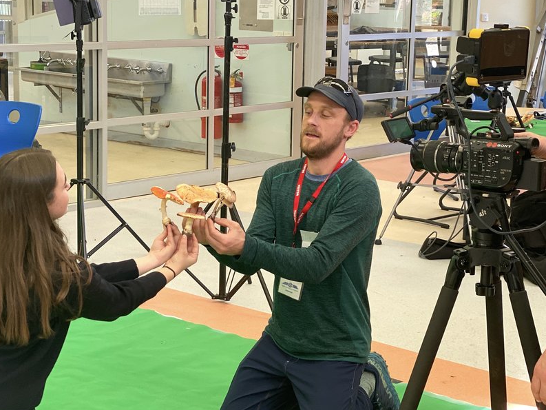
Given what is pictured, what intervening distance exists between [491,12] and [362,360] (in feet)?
25.1

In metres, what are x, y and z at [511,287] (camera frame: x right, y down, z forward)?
(0.64, 0.22, 2.34)

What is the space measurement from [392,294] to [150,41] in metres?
3.17

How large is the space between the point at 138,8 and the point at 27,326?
502 centimetres

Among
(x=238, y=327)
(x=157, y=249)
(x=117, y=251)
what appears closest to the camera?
(x=157, y=249)

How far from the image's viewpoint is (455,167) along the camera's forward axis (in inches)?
89.7

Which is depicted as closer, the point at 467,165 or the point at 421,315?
the point at 467,165

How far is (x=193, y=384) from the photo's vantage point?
346cm

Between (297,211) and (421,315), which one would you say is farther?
(421,315)

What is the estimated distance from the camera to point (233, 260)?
2755 millimetres

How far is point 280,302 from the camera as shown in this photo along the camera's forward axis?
9.56ft

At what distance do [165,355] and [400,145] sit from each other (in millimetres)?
5871

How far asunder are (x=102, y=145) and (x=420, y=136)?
7.90 feet

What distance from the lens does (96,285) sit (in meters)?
2.15

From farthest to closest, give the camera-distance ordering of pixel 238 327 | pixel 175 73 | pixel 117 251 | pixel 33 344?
pixel 175 73, pixel 117 251, pixel 238 327, pixel 33 344

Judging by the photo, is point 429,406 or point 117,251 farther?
point 117,251

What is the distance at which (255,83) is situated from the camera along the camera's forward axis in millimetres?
7755

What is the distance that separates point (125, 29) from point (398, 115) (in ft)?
12.7

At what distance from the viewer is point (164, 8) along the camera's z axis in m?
6.85

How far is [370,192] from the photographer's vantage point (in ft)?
9.25

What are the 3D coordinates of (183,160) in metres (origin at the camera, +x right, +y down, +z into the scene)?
(-0.75, -0.37, 7.27)

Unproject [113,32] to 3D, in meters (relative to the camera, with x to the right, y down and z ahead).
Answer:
(-1.20, -1.30, 6.55)

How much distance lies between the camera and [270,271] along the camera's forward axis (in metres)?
2.71
